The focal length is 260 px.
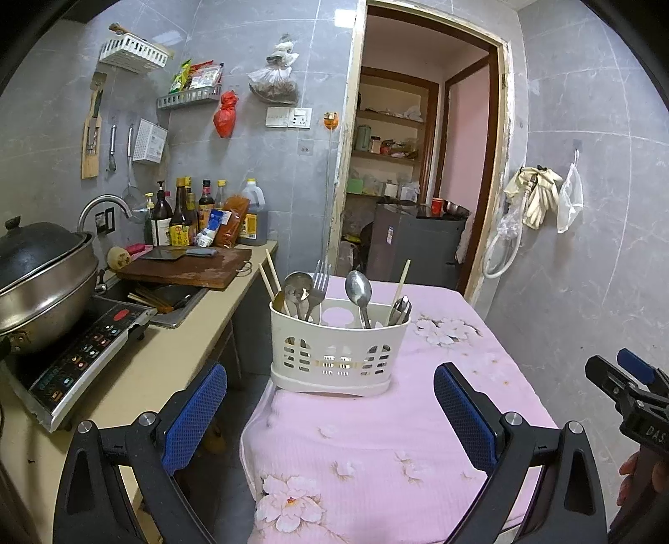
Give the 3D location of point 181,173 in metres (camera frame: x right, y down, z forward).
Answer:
(-0.629, -0.500, 0.868)

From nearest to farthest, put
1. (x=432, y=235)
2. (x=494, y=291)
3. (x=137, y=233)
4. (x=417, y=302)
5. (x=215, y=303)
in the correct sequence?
(x=215, y=303) < (x=417, y=302) < (x=137, y=233) < (x=494, y=291) < (x=432, y=235)

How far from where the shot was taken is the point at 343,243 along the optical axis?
2.052m

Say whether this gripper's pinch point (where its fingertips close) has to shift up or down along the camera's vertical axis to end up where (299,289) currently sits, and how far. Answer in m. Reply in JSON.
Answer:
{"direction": "up", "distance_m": 0.037}

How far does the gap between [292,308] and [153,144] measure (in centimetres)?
85.1

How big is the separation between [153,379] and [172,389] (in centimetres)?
4.1

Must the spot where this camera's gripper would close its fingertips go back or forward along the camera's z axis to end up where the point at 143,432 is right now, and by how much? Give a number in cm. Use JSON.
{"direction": "back", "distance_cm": 7.6}

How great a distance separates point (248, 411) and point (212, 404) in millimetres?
1191

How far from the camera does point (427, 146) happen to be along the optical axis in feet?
6.157

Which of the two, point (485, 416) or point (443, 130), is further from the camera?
point (443, 130)

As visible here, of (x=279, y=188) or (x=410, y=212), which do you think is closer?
(x=279, y=188)

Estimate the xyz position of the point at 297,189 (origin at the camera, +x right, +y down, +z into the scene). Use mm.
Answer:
(-126, -394, 936)

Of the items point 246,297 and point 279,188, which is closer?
point 279,188

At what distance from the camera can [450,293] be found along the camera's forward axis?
73.1 cm

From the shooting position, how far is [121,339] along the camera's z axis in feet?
0.962

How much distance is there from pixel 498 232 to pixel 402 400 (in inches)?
34.52

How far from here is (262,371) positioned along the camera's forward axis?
4.288 feet

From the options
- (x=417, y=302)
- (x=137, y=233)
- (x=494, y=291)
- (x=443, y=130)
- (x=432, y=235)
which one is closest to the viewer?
(x=417, y=302)

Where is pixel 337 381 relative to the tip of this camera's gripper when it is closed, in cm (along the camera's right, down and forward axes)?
(1.0, 9.0, 21.6)

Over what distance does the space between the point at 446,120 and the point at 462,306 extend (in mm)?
1874

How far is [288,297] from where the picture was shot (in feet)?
1.135

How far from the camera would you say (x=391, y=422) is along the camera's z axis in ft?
1.046

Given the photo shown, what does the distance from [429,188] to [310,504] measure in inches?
90.95

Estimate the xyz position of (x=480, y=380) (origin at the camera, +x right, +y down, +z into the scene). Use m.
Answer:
(0.279, 0.164, 0.400)

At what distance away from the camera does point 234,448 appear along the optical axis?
0.888 m

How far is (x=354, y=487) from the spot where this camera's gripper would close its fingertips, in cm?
19.6

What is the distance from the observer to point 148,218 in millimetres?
758
